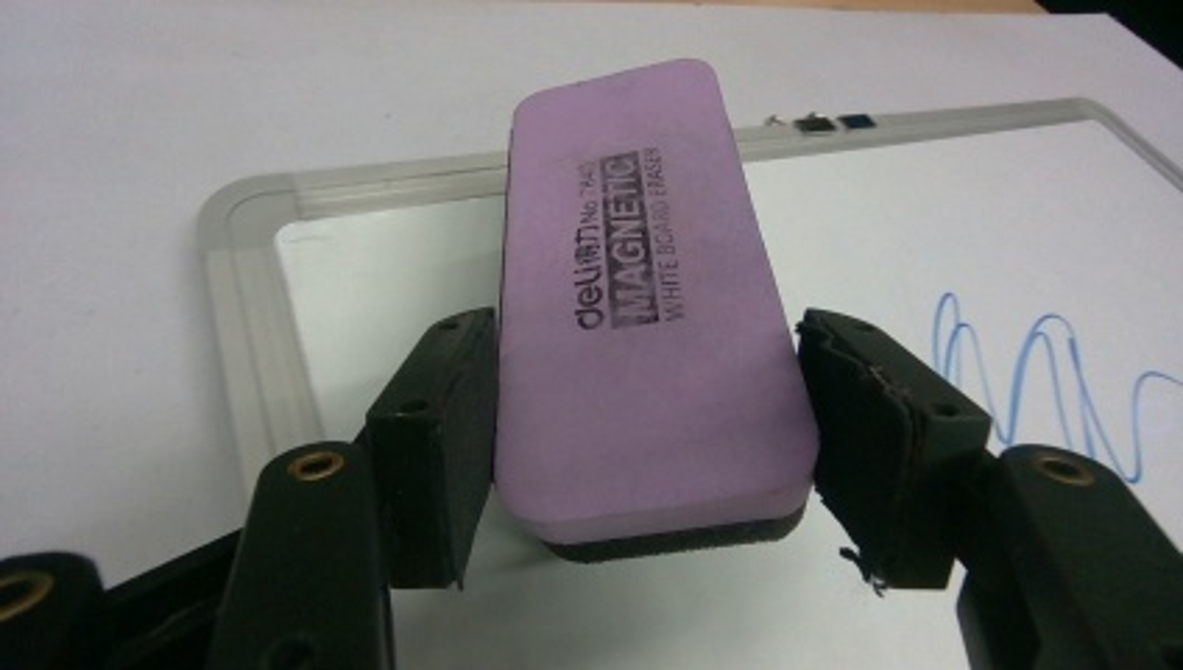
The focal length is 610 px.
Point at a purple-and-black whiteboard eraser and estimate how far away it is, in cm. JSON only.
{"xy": [659, 428], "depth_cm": 8.3}
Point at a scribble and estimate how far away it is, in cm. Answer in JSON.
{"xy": [1053, 341], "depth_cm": 22.0}
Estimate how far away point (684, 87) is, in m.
0.13
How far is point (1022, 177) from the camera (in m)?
0.28
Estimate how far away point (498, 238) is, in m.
0.18
